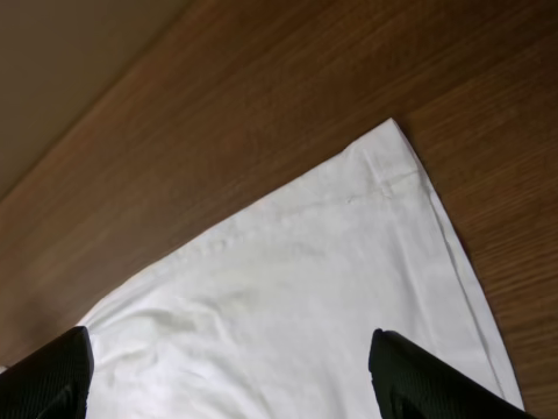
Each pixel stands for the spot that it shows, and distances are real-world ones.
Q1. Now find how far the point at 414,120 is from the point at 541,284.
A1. approx. 0.120 metres

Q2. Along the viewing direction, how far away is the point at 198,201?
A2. approx. 0.340 metres

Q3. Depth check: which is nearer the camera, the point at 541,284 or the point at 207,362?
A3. the point at 541,284

